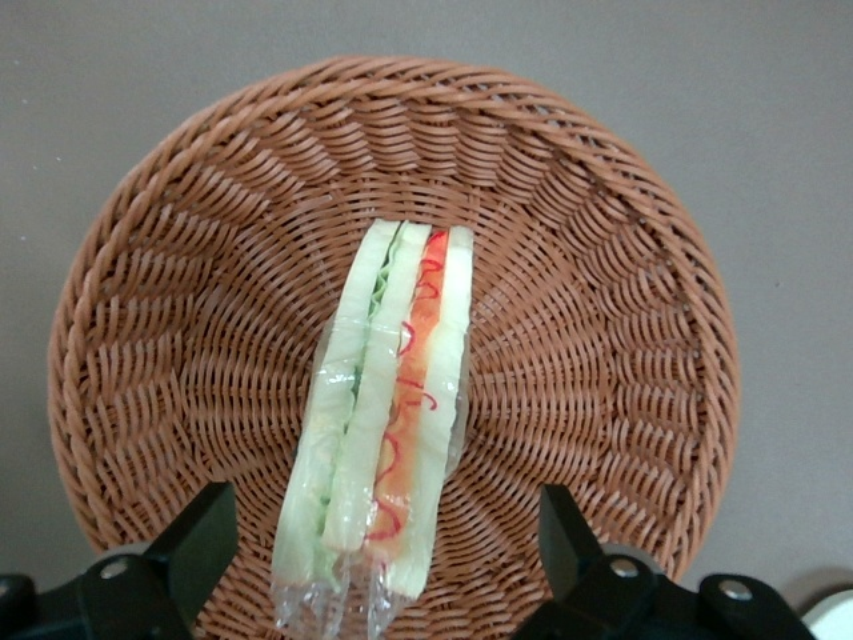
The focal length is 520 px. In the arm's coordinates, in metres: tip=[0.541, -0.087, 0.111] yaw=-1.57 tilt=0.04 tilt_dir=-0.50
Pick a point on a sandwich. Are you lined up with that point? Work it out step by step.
Sandwich: at (385, 427)
Spot straight below the gripper: (391, 492)
Offset right in the picture ~ -0.002 m
Offset up in the picture ~ 0.018 m
Picture right, in the arm's axes = (cos(yaw), sin(yaw)) = (cos(-1.57), sin(-1.57)) = (0.001, -1.000)
Picture up, in the arm's axes = (-sin(yaw), cos(yaw)) = (1.000, 0.001)
Move = offset right * picture right + offset up * picture up = -0.002 * (0.001, -1.000) + 0.018 * (1.000, 0.001) = (0.018, 0.002) m
Goal = tip + move = (0.541, -0.087) + (0.018, 0.002) = (0.559, -0.085) m
Distance to move = sqrt(0.018**2 + 0.002**2) = 0.018 m
Lined up (within 0.02 m)? 0.018 < 0.02, so yes
